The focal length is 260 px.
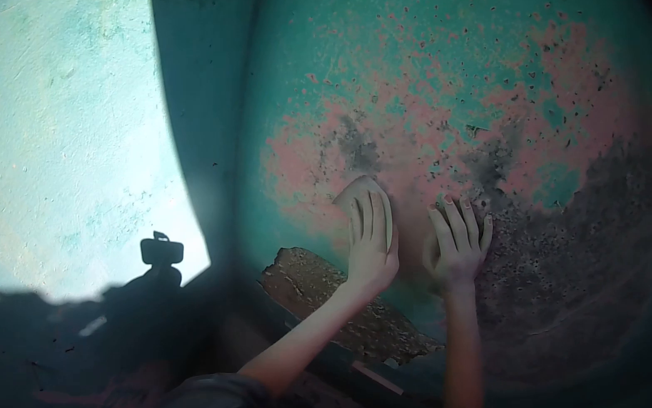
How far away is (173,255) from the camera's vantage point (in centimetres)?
49.3

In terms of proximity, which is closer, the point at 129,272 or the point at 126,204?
the point at 126,204

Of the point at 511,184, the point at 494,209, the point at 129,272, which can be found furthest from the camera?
the point at 129,272

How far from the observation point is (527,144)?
0.23m

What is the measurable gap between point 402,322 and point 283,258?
0.38m

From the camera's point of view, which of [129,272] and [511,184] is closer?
[511,184]

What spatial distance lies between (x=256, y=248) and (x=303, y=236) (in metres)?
0.26

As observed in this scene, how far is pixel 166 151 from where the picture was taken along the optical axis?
1.058 ft

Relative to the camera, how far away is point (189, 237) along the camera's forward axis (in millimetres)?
536

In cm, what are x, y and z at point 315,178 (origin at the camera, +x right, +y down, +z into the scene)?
(-1.8, -4.6, 46.4)

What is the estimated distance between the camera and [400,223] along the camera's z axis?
41.5cm

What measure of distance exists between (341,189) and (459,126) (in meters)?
0.23

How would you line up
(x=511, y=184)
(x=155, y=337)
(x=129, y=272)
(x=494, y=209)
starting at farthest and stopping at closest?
(x=155, y=337) → (x=129, y=272) → (x=494, y=209) → (x=511, y=184)

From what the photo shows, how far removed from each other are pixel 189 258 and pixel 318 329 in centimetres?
41.6

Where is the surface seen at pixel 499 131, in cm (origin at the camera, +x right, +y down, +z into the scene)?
(20.7, -8.8, 24.5)

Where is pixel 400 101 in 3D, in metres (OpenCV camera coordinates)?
(0.095, -0.129, 0.297)

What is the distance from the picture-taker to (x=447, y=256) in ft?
1.09

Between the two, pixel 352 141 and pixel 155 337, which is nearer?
pixel 352 141

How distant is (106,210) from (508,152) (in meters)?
0.51

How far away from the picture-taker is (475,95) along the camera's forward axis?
9.40 inches

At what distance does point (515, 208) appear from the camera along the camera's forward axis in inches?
11.07

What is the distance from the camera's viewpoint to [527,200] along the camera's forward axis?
264mm

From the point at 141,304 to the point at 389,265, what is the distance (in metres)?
0.52
